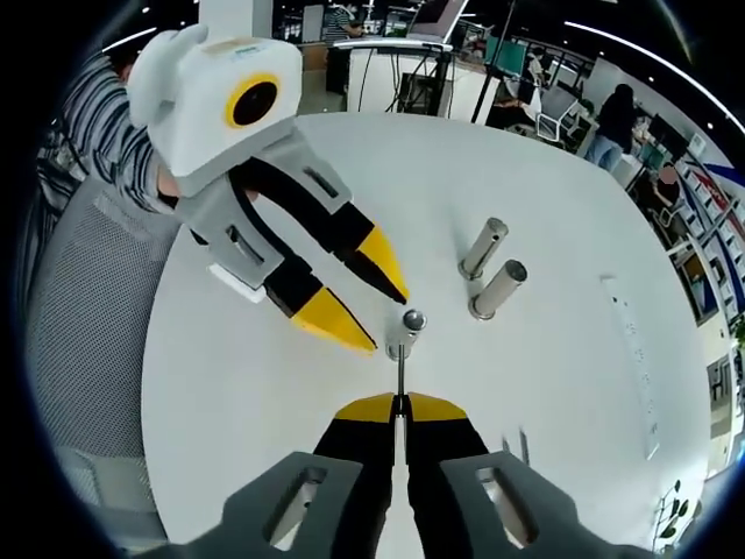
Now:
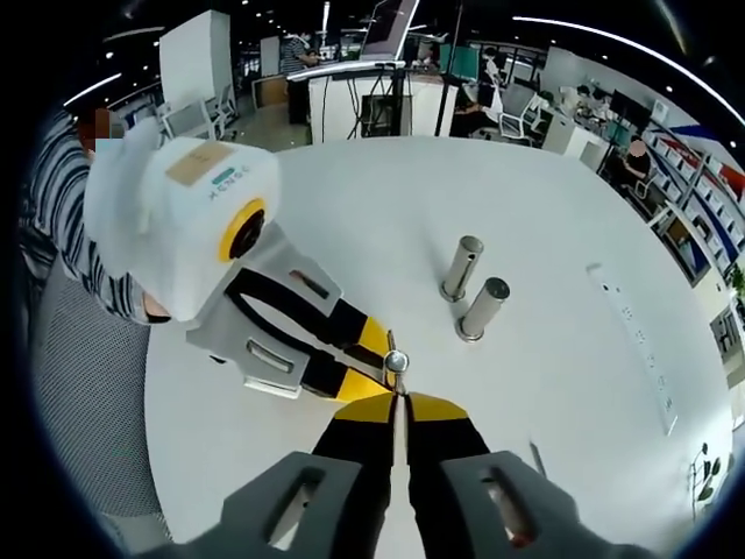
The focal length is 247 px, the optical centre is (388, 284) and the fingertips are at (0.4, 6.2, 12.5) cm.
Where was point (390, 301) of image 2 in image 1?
[411, 266]
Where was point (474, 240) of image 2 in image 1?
[500, 223]
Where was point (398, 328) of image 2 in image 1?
[415, 295]
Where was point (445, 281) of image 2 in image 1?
[465, 259]
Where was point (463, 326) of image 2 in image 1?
[476, 304]
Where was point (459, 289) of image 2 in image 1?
[477, 268]
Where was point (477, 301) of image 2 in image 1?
[494, 281]
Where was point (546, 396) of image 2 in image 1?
[543, 389]
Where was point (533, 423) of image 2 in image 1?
[526, 414]
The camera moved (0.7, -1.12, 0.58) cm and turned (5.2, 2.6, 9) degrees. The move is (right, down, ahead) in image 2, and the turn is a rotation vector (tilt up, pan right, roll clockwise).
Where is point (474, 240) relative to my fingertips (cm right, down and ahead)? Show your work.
Match in image 1: (500, 223)
Lens distortion: small
Without the rotation = (500, 223) rotated by (-5.2, -2.6, -9) degrees = (476, 232)
Shift in y = 232 - 240 = -8 px, too small to triangulate
Depth: about 18.1 cm
Right of the camera: about 6.7 cm
Down from the camera: about -3.4 cm
Offset = (right, down, depth) - fingertips = (6.7, -3.4, 18.1) - (0.4, 6.2, 12.5) = (6.3, -9.6, 5.6) cm
Is that point where the fingertips would close? no
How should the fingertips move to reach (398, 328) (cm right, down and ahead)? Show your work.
Match in image 1: (415, 295)
Lens distortion: too large to triangulate
Depth: about 20.4 cm
Right of the camera = (x - centre x) * depth / focal length = (398 - 388) * 20.4 / 247 = 0.8 cm
Down from the camera = (y - centre y) * depth / focal length = (328 - 284) * 20.4 / 247 = 3.6 cm
Offset = (right, down, depth) - fingertips = (0.8, 3.6, 20.4) - (0.4, 6.2, 12.5) = (0.4, -2.6, 7.9) cm
Is that point where the fingertips would close? no
